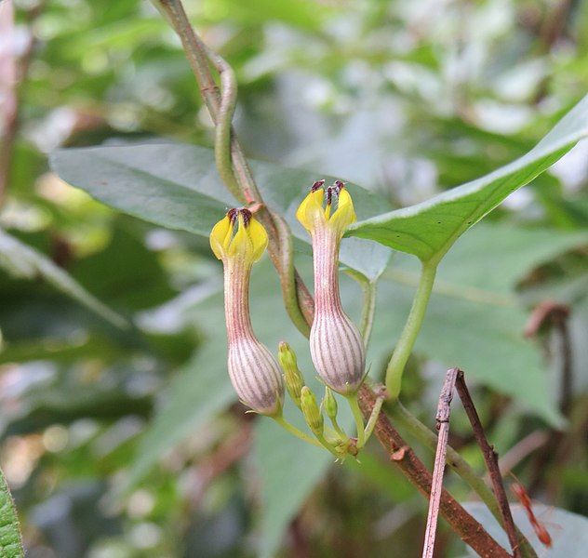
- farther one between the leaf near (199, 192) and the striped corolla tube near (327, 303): the leaf
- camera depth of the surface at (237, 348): 16.4 centimeters
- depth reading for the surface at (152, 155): 20.3 centimeters
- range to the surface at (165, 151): 20.4 centimeters
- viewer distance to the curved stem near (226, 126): 17.7 centimeters
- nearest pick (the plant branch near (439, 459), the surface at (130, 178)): the plant branch near (439, 459)
